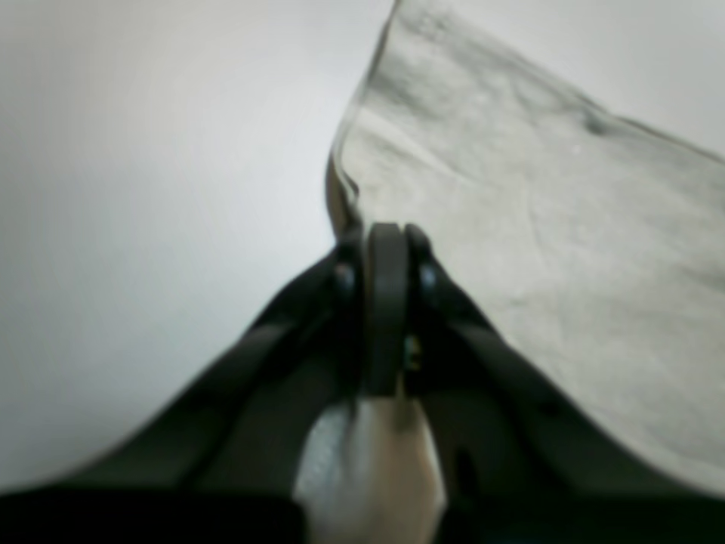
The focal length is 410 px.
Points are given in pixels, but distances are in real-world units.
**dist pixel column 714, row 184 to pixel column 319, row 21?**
159 millimeters

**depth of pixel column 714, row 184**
153 millimeters

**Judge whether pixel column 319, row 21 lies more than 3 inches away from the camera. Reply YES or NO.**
YES

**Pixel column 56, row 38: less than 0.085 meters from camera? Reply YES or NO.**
NO

